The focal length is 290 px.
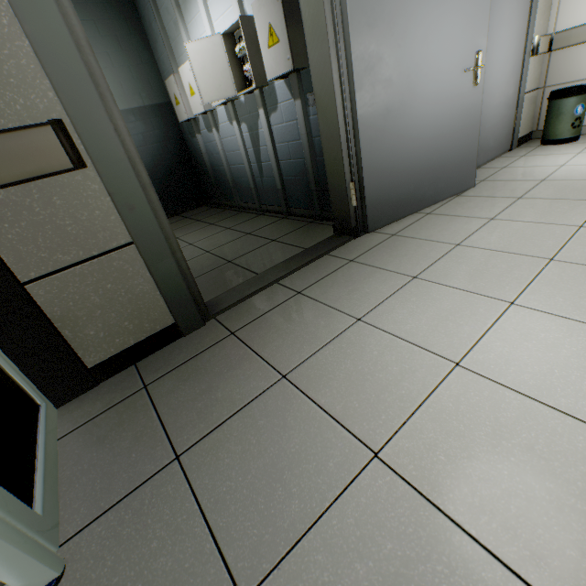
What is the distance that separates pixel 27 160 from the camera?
1.12 m

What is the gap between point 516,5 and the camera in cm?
293

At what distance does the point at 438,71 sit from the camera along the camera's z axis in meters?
2.15

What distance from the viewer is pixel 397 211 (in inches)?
96.9

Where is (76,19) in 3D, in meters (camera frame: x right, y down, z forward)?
(-0.83, -1.05, 1.13)

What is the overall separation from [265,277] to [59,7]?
61.2 inches

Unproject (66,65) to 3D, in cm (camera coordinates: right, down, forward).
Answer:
(-87, -88, 113)

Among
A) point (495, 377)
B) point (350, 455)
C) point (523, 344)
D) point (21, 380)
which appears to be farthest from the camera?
point (21, 380)

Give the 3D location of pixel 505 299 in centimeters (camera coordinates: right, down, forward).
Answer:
(102, 3, 141)

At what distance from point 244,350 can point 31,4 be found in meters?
1.55

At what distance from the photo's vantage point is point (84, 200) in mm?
1305

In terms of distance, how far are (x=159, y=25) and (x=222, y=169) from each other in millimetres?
1789

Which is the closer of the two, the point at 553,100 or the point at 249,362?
the point at 249,362

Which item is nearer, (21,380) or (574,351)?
(574,351)

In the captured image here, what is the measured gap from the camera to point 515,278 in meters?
1.53

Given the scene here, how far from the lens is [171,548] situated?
2.72 feet

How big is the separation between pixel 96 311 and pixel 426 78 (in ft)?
8.65

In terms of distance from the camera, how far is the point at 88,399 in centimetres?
145

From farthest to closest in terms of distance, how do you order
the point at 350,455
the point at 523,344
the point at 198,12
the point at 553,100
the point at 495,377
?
the point at 553,100 > the point at 198,12 > the point at 523,344 > the point at 495,377 > the point at 350,455

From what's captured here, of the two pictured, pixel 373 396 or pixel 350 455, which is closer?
pixel 350 455

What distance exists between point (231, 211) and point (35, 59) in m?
3.33

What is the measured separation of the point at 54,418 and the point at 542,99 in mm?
5902

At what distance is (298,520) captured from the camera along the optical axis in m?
0.82
